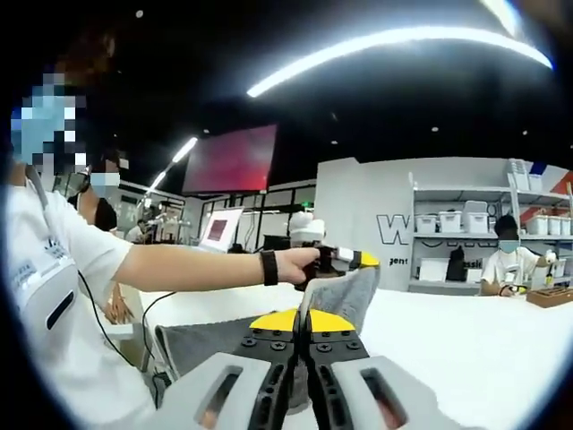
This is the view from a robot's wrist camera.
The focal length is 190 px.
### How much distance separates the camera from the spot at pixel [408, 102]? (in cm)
Estimated at 166.5 centimetres.

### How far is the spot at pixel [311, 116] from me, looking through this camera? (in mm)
Maybe 2348 millimetres.

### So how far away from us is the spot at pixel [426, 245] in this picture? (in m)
2.310 metres, roughly.

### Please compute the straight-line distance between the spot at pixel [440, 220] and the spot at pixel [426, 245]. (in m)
roughly 0.702 metres

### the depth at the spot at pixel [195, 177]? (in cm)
Around 93.1 centimetres.

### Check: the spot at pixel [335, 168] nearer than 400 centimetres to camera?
yes

